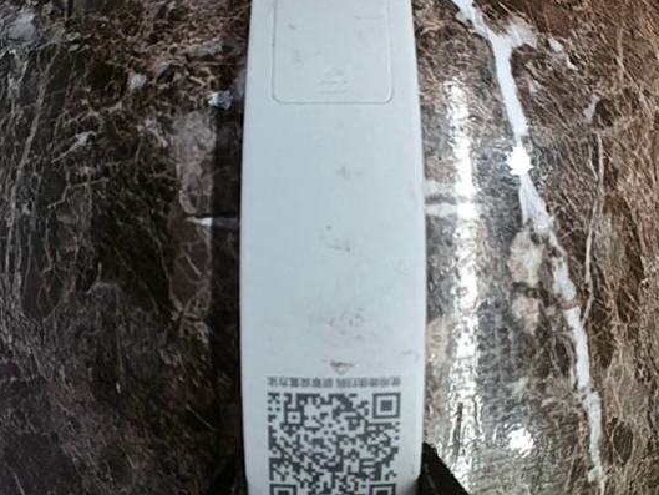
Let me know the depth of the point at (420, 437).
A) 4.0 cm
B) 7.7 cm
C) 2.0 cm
B) 7.7 cm
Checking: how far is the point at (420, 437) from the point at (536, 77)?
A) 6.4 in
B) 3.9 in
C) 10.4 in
B) 3.9 in
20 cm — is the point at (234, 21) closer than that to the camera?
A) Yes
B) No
A) Yes
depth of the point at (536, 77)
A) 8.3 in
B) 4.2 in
B) 4.2 in
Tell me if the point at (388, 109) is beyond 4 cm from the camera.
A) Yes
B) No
A) Yes
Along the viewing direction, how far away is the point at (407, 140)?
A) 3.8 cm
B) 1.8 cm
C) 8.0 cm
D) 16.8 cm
C) 8.0 cm
